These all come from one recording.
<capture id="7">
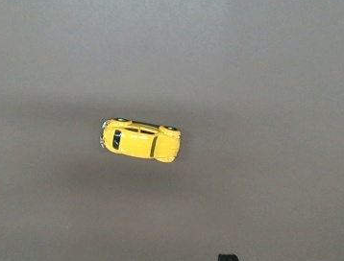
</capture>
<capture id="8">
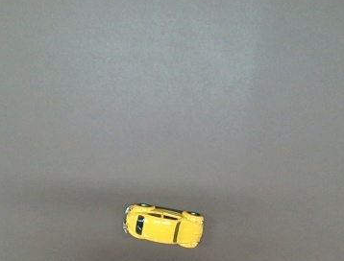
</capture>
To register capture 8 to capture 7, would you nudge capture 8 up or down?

up

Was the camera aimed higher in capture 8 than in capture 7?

yes

